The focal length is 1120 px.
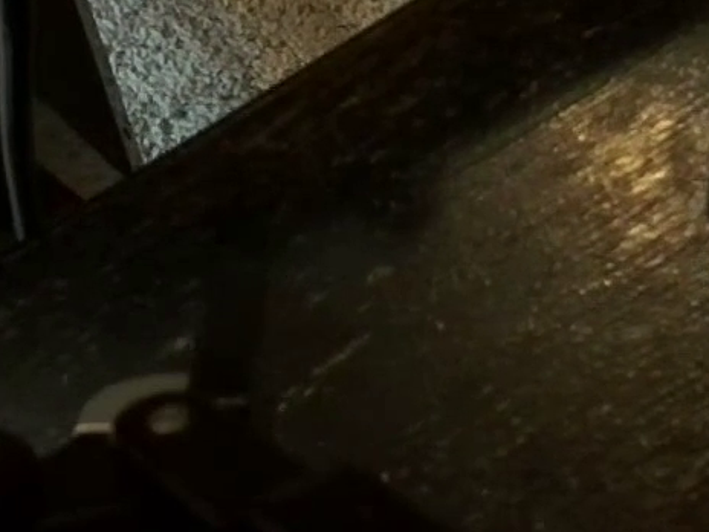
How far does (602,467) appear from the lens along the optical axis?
0.18 m

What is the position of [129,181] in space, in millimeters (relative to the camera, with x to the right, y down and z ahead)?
(-46, -17, 227)

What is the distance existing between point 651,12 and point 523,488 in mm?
91

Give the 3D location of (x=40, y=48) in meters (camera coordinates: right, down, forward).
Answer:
(-0.181, -0.126, 0.640)

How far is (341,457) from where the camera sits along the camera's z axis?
7.62 inches

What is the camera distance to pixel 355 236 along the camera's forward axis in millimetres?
208

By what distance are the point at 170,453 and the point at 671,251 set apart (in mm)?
108

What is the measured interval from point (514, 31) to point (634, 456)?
0.08m

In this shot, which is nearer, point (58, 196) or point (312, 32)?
point (58, 196)

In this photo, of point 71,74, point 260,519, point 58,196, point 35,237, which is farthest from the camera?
point 71,74

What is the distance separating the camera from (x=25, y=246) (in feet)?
0.75

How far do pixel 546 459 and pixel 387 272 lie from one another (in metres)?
0.04

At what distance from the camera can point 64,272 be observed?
0.22 metres

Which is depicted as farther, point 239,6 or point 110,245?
point 239,6

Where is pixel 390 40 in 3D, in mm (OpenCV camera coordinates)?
(7, -45, 220)

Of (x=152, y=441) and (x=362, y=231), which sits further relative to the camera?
(x=362, y=231)

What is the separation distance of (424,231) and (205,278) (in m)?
0.04

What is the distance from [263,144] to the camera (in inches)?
8.69

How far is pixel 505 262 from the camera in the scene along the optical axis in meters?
0.20

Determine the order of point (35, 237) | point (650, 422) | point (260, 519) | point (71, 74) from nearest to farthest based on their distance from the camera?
point (260, 519), point (650, 422), point (35, 237), point (71, 74)

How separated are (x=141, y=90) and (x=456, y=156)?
566 mm

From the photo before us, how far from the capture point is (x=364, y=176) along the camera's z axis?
0.21m

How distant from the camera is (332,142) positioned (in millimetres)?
216
